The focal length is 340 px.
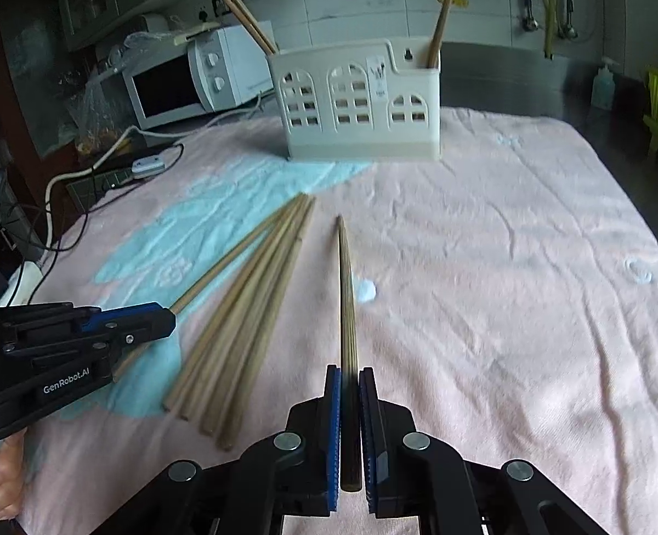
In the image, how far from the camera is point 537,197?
28.1 centimetres

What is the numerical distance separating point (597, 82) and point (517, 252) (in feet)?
2.894

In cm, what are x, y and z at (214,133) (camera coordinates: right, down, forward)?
(-24.0, -28.3, 63.9)

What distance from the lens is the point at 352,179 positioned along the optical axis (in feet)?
1.158

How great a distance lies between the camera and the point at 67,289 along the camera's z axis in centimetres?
30.1

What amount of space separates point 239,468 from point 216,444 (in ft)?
0.359

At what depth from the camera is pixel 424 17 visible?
824 millimetres

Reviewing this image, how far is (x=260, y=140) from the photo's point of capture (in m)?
0.526

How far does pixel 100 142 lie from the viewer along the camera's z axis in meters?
1.003

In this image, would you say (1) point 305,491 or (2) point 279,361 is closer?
(1) point 305,491

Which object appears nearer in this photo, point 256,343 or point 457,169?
point 256,343

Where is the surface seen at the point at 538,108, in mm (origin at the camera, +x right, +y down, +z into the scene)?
(470, -375, 602)

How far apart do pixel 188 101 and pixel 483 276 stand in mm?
987

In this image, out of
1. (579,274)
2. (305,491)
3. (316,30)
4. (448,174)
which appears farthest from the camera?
(316,30)

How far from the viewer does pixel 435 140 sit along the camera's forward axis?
356mm

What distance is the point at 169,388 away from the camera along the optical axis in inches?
7.44

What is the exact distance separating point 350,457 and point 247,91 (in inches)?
39.29

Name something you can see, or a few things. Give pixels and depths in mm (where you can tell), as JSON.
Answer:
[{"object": "holder", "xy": [359, 105], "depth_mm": 346}, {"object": "separate chopstick", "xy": [346, 292]}]
